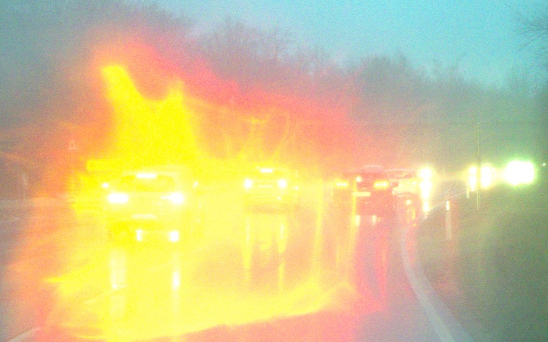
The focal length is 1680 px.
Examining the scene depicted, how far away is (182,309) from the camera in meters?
35.3

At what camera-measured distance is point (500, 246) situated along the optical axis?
112ft

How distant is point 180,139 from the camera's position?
7535 cm

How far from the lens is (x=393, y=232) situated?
1855 inches

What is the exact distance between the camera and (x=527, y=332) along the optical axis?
1720 centimetres

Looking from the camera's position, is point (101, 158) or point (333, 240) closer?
point (333, 240)

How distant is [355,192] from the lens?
155 ft

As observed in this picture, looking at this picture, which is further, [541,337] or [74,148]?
[74,148]

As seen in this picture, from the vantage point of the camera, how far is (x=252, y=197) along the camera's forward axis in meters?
59.5

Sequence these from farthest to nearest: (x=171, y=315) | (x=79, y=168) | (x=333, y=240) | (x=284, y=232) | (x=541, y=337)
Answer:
(x=79, y=168), (x=284, y=232), (x=333, y=240), (x=171, y=315), (x=541, y=337)

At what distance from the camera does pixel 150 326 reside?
35.1 meters

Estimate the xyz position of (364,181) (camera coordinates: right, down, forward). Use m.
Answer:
(2.54, 0.30, 47.08)

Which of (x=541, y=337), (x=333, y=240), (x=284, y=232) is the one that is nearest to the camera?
(x=541, y=337)

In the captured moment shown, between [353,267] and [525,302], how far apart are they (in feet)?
86.1

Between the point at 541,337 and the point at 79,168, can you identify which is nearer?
the point at 541,337

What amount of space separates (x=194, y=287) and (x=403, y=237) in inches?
509

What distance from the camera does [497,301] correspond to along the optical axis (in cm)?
2080

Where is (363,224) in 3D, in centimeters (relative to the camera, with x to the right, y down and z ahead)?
(252, 150, 4711)

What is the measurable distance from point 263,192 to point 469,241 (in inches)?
986

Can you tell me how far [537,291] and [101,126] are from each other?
179 ft

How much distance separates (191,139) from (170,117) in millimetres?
1352

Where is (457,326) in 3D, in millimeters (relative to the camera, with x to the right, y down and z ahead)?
(1895, 1595, 17305)

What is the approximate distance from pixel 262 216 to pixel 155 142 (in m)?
16.6
